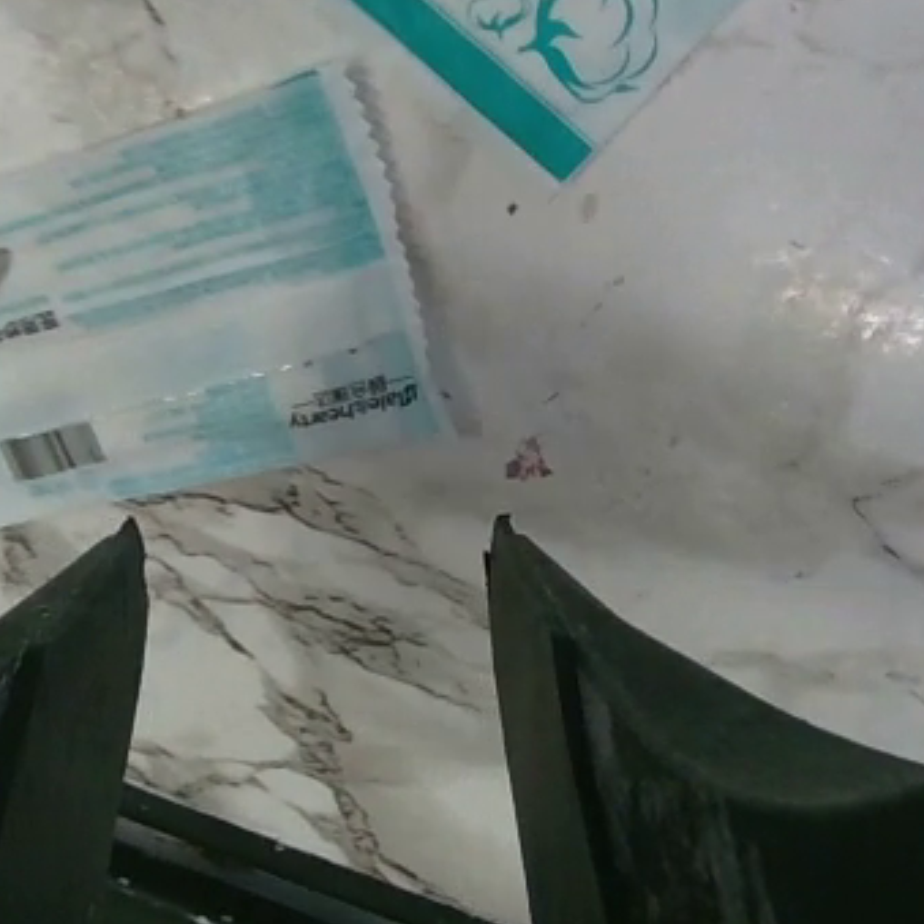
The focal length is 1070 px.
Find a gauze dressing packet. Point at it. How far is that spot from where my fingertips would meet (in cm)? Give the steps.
Where the fingertips would meet: at (315, 559), depth ≈ 14.9 cm
Gauze dressing packet: at (167, 309), depth ≈ 17.5 cm
Ahead = object depth - fingertip depth = 17.5 - 14.9 = 2.6 cm
Right of the fingertips ≈ -2.5 cm
Down from the fingertips ≈ -3.7 cm
Distance = √(ahead² + right² + down²) = √(2.6² + (-2.5)² + (-3.7)²) = 5.2 cm
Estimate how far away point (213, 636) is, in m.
0.206
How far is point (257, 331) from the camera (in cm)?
17.2
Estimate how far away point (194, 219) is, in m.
0.166
